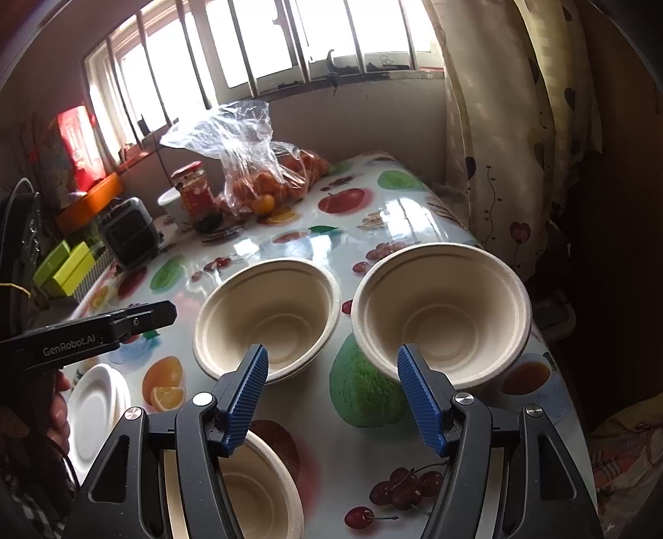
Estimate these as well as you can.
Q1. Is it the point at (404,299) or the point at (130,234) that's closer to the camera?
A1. point at (404,299)

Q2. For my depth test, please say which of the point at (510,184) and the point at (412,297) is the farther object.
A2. point at (510,184)

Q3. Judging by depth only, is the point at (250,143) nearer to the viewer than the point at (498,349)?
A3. no

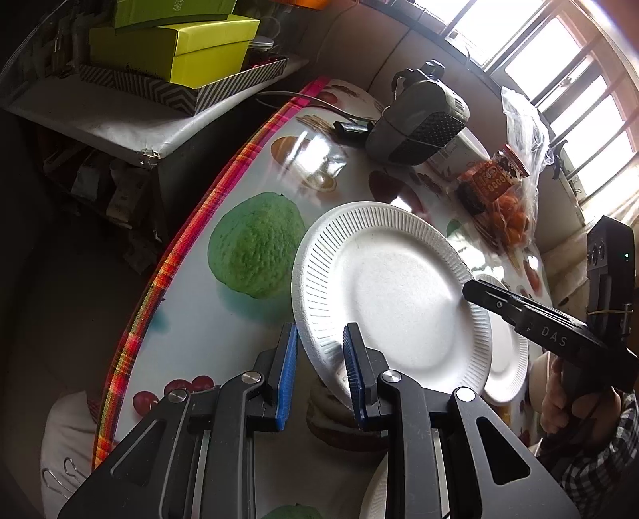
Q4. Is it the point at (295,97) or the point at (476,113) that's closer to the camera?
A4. point at (295,97)

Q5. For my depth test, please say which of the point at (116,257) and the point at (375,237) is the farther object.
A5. point at (116,257)

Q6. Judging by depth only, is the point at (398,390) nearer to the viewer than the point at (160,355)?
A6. yes

